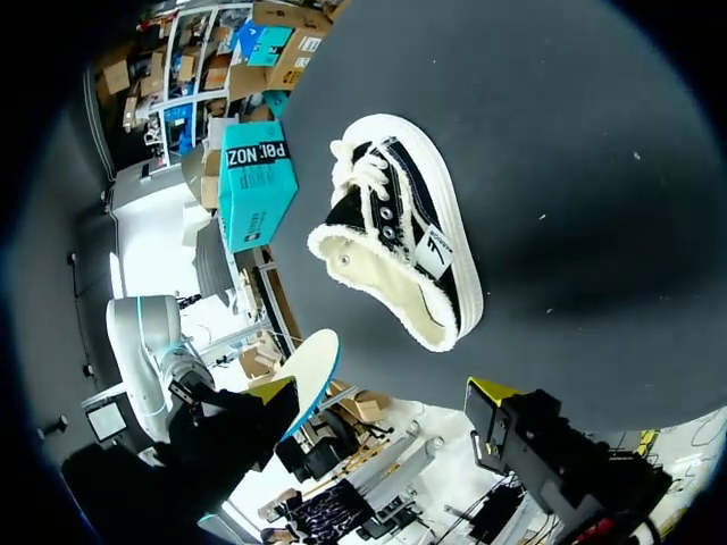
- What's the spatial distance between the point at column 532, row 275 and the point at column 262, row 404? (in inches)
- 8.3 inches.
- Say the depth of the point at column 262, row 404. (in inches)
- 2.8 inches.
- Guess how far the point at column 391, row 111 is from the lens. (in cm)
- 22.6 centimeters.
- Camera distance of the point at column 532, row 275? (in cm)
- 17.7 centimeters.
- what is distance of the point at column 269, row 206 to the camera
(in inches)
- 18.6 inches.
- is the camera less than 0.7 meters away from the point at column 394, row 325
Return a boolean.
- True
